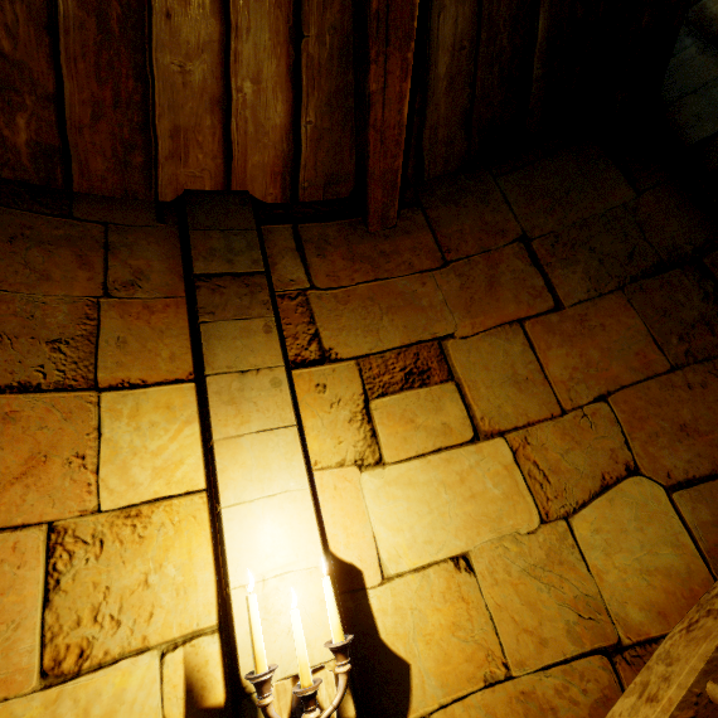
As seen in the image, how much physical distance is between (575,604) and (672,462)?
993 mm

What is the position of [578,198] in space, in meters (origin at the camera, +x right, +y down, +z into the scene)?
(1.67, -1.23, 3.08)

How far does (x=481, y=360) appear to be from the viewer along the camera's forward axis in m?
2.80

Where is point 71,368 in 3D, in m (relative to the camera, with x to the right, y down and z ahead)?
(-1.57, 0.05, 2.17)

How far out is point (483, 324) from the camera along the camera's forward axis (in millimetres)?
2901

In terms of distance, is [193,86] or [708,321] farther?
[708,321]

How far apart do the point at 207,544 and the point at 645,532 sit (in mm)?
2402

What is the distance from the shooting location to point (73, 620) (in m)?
1.74

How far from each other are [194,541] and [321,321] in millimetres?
1526

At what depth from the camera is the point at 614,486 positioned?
2.44 meters

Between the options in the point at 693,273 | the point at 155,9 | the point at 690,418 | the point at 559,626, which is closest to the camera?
the point at 155,9

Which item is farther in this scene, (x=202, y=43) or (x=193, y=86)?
(x=193, y=86)

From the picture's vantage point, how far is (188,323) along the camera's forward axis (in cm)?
256

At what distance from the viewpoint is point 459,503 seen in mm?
2439

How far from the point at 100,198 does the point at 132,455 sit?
6.01ft

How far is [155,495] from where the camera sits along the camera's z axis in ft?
6.81

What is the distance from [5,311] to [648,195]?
4.16 meters

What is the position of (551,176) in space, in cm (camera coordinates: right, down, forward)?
(152, -145, 320)

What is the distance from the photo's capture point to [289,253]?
3.02m

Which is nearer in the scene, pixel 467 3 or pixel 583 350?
pixel 467 3

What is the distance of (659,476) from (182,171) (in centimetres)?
360

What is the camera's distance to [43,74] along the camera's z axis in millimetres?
2023

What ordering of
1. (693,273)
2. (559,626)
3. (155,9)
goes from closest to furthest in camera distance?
(155,9)
(559,626)
(693,273)
